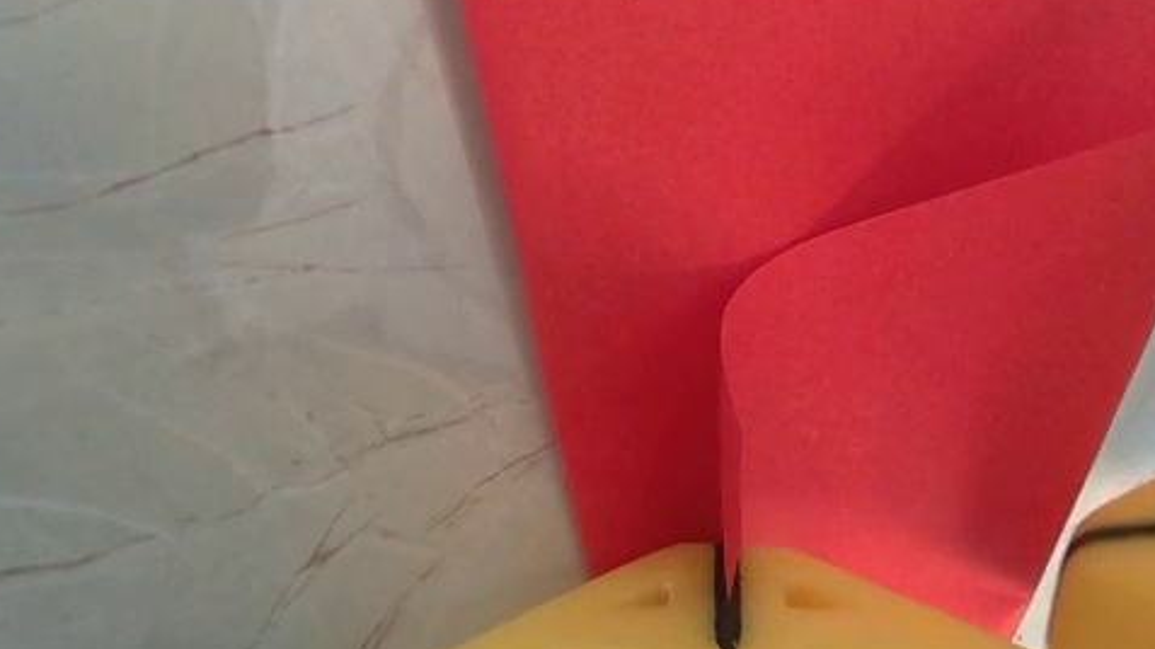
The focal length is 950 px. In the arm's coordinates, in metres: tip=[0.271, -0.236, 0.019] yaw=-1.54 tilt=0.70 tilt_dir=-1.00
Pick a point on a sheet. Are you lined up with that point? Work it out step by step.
Sheet: pixel (809, 20)
Going straight down, the gripper lands at: (711, 587)
Error right in the image ≈ 0.011 m
Error up in the image ≈ 0.056 m
Image right, in the arm's axes = (cos(yaw), sin(yaw)) = (cos(-1.54), sin(-1.54)) = (0.031, -1.000)
Image up, in the arm's axes = (-sin(yaw), cos(yaw)) = (1.000, 0.031)
Move = error right × image right + error up × image up = 0.011 × (0.031, -1.000) + 0.056 × (1.000, 0.031) = (0.056, -0.009) m
New position = tip + move = (0.271, -0.236) + (0.056, -0.009) = (0.327, -0.245) m
Length of the move = √(0.056² + (-0.009)²) = 0.057 m
Lined up (within 0.02 m)? 0.057 ≥ 0.02, so no
